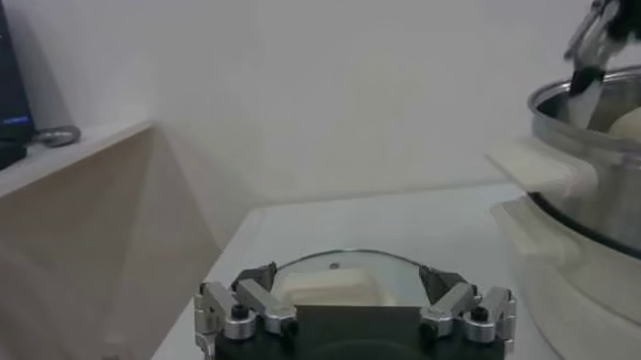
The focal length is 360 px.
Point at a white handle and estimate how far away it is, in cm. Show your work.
Pixel: (538, 167)
Opposite edges: (497, 149), (589, 192)
Span in the image = sqrt((589 - 497)^2 + (192 - 149)^2) = 102 px
Physical span: about 7.4 cm
Distance = focal length * physical span / span in the image = 360 * 7.4 / 102 = 26.1 cm
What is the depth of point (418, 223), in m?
0.573
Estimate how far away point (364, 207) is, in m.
0.653
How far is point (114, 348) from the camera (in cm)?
94.5
